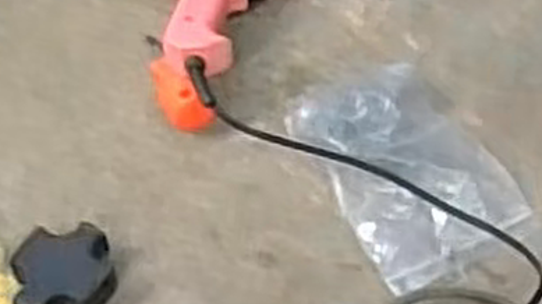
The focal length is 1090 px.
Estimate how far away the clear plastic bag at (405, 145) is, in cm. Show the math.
Endpoints: (342, 78), (462, 272)
Physical size ≈ 15.6 cm
Apparent size = √((462 - 342)² + (272 - 78)²) = 228 px
Distance from the camera = focal length × physical size / apparent size = 1090 × 15.6 / 228 = 74.6 cm
